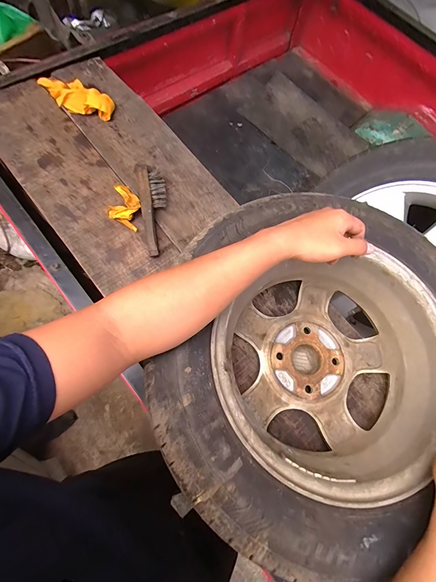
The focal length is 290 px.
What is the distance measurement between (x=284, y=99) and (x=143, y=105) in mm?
745

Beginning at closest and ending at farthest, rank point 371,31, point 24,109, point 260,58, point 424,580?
point 424,580
point 24,109
point 371,31
point 260,58

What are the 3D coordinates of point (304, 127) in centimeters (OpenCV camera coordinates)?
(34.1, -64.7, 114.3)

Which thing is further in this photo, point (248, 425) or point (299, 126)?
point (299, 126)

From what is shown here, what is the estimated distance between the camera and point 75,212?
57.0 cm

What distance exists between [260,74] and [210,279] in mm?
1274

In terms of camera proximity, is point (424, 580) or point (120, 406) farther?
point (120, 406)

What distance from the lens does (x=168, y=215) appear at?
603 mm

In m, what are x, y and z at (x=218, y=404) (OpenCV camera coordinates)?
(0.000, 0.138, 0.351)

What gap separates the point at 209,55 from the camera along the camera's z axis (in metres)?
1.074

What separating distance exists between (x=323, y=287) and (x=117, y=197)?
44.7 cm

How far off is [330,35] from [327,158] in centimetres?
63.2

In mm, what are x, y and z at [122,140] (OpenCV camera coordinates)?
(-211, -333, 640)

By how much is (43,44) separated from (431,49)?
138.3 centimetres

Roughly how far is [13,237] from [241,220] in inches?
48.95

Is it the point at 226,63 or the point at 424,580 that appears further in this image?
the point at 226,63

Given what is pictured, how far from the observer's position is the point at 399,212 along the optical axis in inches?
25.01

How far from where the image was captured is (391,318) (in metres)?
0.490

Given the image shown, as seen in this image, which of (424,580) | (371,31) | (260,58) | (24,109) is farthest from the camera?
(260,58)

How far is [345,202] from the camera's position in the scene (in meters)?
0.472

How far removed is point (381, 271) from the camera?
1.517 ft

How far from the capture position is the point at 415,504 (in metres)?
0.339

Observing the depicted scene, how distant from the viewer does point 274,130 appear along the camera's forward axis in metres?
1.126
